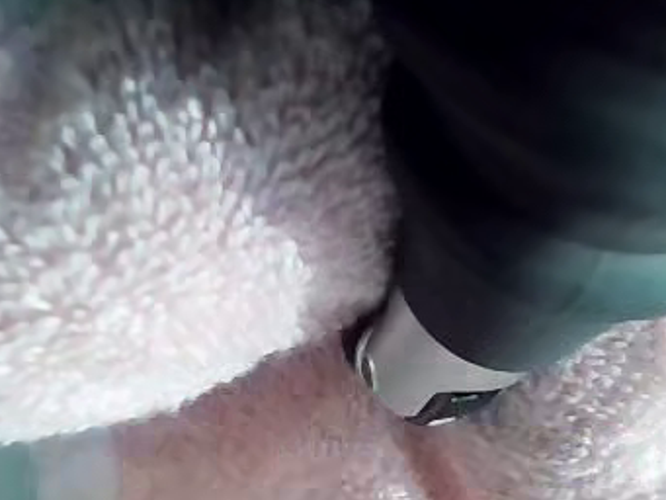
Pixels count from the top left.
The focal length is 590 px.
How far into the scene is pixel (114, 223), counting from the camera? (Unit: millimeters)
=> The depth of pixel (114, 223) is 79 mm.
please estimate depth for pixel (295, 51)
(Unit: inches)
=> Relative to the camera, pixel (295, 51) sits at a depth of 3.0 in.
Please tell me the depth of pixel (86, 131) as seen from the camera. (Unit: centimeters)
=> From the viewpoint of this photo, pixel (86, 131) is 8.1 cm away.
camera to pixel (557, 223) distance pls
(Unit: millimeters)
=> The range from the camera to pixel (557, 223) is 64 mm.
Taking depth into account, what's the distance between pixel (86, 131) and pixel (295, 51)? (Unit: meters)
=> Straight-line distance, pixel (86, 131) to pixel (295, 51): 0.028 m.
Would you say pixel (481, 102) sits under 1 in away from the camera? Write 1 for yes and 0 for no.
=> 0
